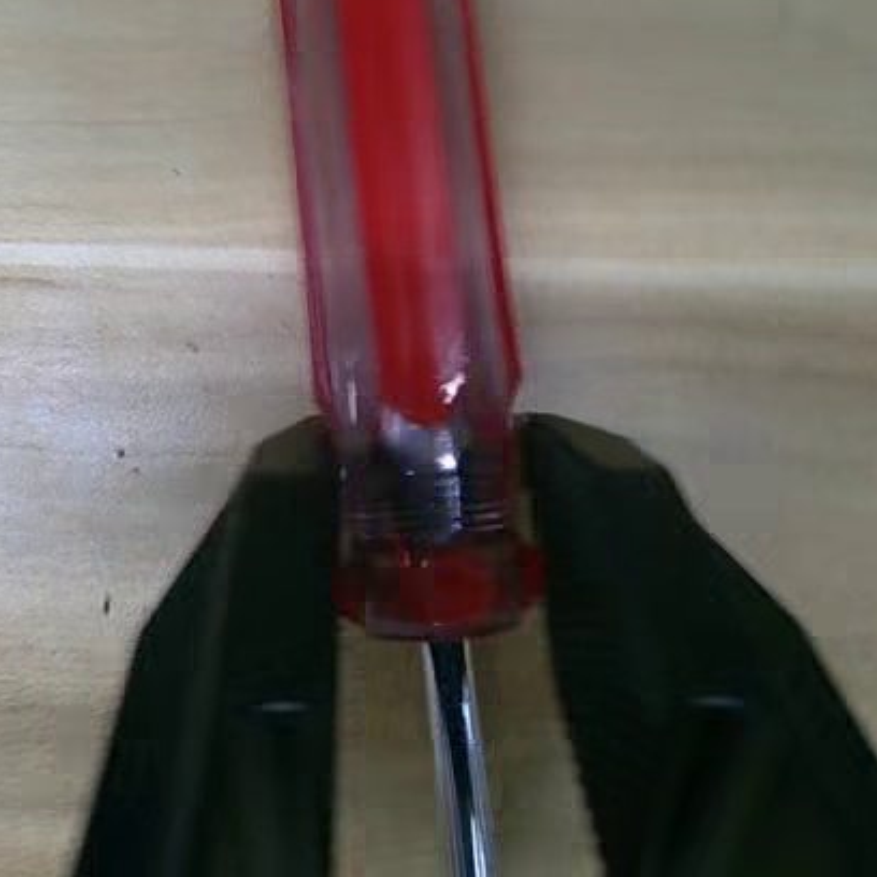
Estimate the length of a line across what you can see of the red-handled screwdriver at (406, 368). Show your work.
Physical size ≈ 2.3 cm
Edge pixels: (313, 377), (517, 358)
Size in pixels = √((517 − 313)² + (377 − 358)²) = 205 px
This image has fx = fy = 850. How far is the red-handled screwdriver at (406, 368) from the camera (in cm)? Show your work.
Distance = focal length × physical size ÷ size in pixels = 850 × 2.3 ÷ 205 = 9.5 cm
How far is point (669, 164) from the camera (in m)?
0.114
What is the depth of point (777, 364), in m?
0.110
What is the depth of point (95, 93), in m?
0.117
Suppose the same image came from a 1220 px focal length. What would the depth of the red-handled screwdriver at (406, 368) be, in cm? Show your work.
Distance = focal length × physical size ÷ size in pixels = 1220 × 2.3 ÷ 205 = 13.7 cm
